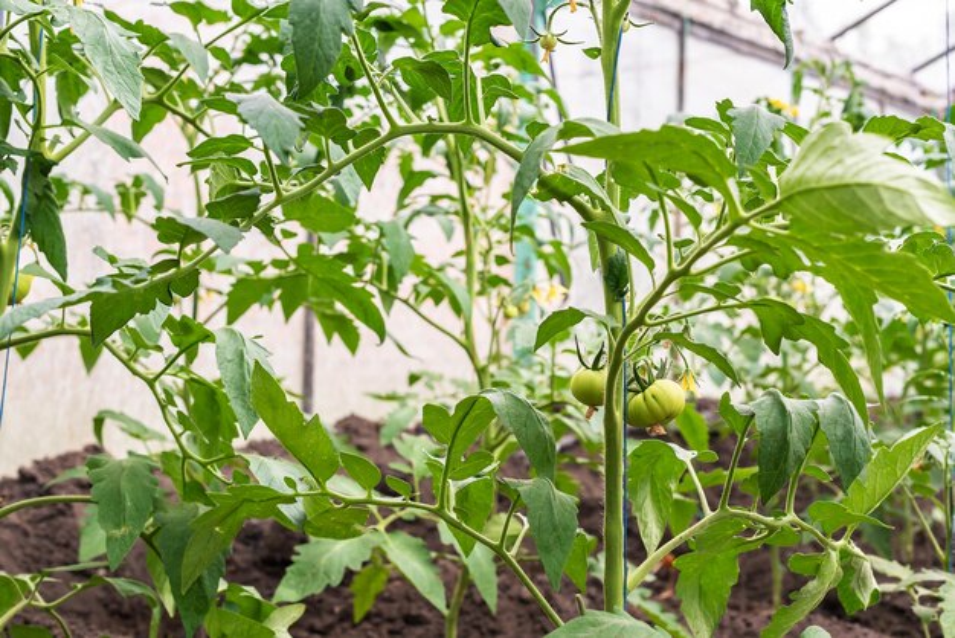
When you look at this picture and think about how far things are from the camera, which would you say is nearer, the green leaf at pixel (665, 153) or the cluster of green tomatoes at pixel (641, 397)? Tell me briefly.
Answer:
It looks like the green leaf is nearer.
how far the green leaf at pixel (665, 153) from the unripe green tomato at pixel (656, 405)
[m] Tell me briefly.
Answer:
Around 0.34m, point to point.
Please tell me how long the unripe green tomato at pixel (656, 405) is. [m] Tell me briefly.
Answer:
It's about 0.05m long.
How long is the cluster of green tomatoes at pixel (641, 397) at its longest point in m? Tell me briefly.
Answer:
My estimate is 0.09m.
What is the distance between the camera and the unripe green tomato at pixel (656, 405) in m? Tell me briefly.
Answer:
1.32m from the camera.
